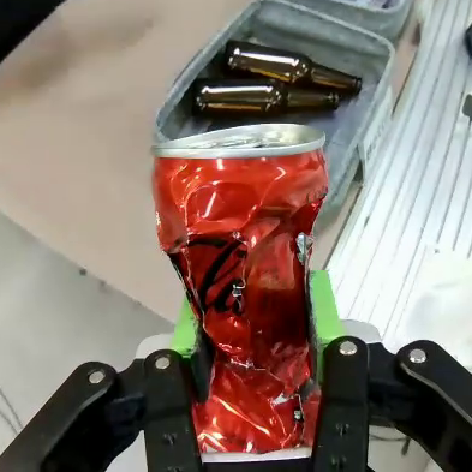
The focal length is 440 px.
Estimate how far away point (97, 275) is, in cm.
49.0
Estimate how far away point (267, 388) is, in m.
0.14
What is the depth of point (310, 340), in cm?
13.5
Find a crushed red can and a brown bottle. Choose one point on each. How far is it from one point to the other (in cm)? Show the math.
Crushed red can: at (239, 192), depth: about 11.9 cm
Brown bottle: at (248, 58), depth: about 57.0 cm
Difference in the image plane: about 17.9 cm
Depth difference = 57.0 - 11.9 = 45.1 cm
Total distance = sqrt(difference in the image plane^2 + depth difference^2) = sqrt(17.9^2 + 45.1^2) = 48.5 cm
